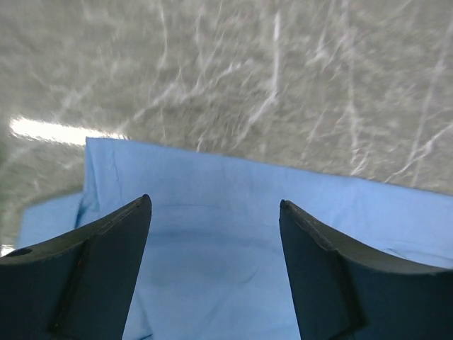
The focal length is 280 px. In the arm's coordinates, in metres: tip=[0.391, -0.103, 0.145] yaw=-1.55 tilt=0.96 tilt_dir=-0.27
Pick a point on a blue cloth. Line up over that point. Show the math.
Blue cloth: at (213, 282)
Going straight down, the gripper lands at: (170, 192)
Error right in the picture: about 0.047 m
Error up in the picture: about -0.095 m
Picture right, in the arm's axes = (cos(yaw), sin(yaw)) = (cos(-1.55), sin(-1.55)) = (0.021, -1.000)
Picture up, in the arm's axes = (-sin(yaw), cos(yaw)) = (1.000, 0.021)
Move = error right * picture right + error up * picture up = 0.047 * (0.021, -1.000) + (-0.095) * (1.000, 0.021) = (-0.094, -0.049) m
New position = tip + move = (0.391, -0.103) + (-0.094, -0.049) = (0.297, -0.152) m
Length of the move = sqrt((-0.094)^2 + (-0.049)^2) = 0.106 m
Lined up to begin with (within 0.02 m)? 0.106 >= 0.02, so no
